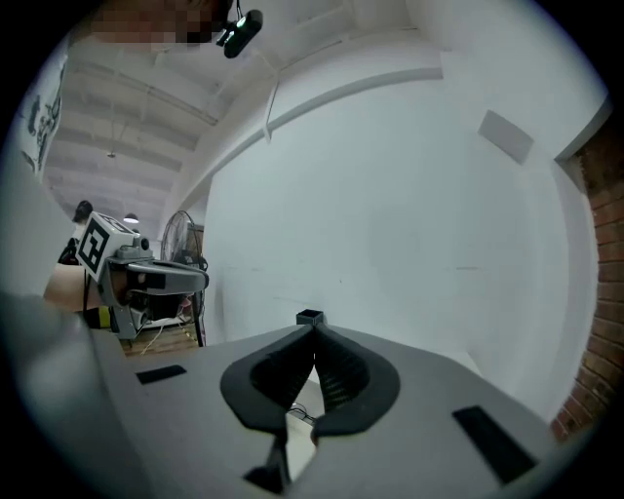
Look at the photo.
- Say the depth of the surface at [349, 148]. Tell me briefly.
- Roughly 65.9 cm.
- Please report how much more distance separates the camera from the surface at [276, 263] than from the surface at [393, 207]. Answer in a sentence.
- The surface at [276, 263] sits 29.7 cm further back.
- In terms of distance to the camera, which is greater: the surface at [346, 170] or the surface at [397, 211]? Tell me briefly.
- The surface at [346, 170], I'd say.
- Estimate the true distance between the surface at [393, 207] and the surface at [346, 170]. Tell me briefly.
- roughly 29.7 cm
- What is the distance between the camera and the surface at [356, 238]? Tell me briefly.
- Close to 61.3 cm.
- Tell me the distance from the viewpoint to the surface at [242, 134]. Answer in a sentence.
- It's 123.6 cm away.
